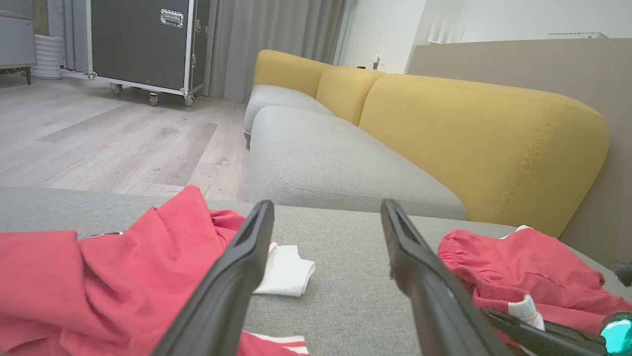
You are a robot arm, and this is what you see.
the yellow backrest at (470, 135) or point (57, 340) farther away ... the yellow backrest at (470, 135)
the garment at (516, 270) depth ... 283 mm
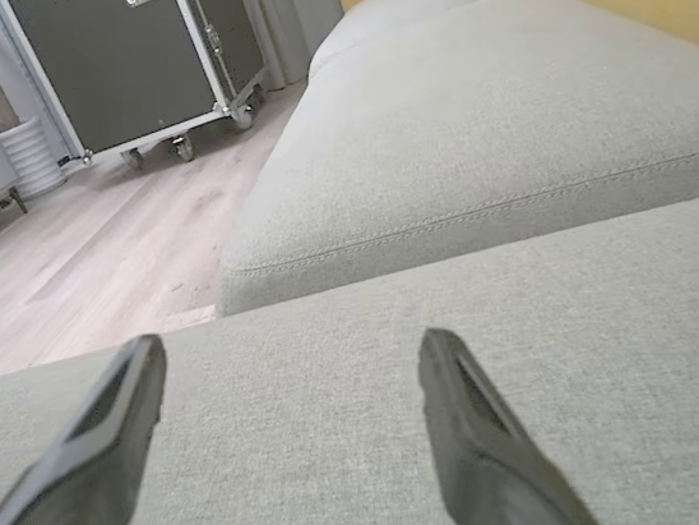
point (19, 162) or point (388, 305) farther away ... point (19, 162)
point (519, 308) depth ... 312 mm
